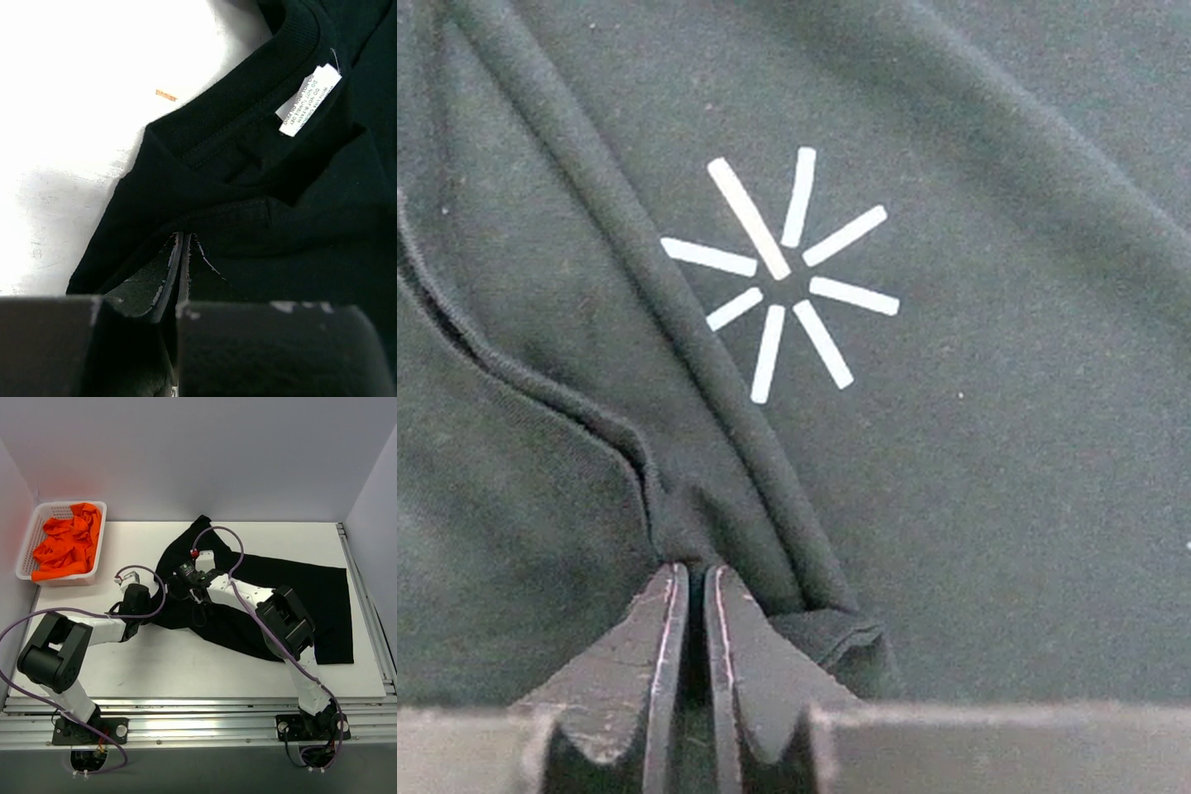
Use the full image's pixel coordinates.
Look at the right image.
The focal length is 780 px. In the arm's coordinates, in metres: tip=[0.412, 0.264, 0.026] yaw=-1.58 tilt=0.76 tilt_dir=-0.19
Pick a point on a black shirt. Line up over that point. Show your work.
Black shirt: at (1021, 457)
Spot straight below the gripper: (669, 563)
Offset right in the picture ≈ 0.085 m
Offset up in the picture ≈ 0.022 m
Picture right, in the arm's axes = (cos(yaw), sin(yaw)) = (cos(-1.58), sin(-1.58)) = (-0.009, -1.000)
Picture up, in the arm's axes = (-sin(yaw), cos(yaw)) = (1.000, -0.009)
Move = offset right * picture right + offset up * picture up = 0.085 * (-0.009, -1.000) + 0.022 * (1.000, -0.009) = (0.021, -0.085) m
Goal = tip + move = (0.412, 0.264) + (0.021, -0.085) = (0.433, 0.179) m
Distance to move = sqrt(0.021^2 + (-0.085)^2) = 0.088 m
Lined up before moving (within 0.02 m)? 0.088 >= 0.02, so no
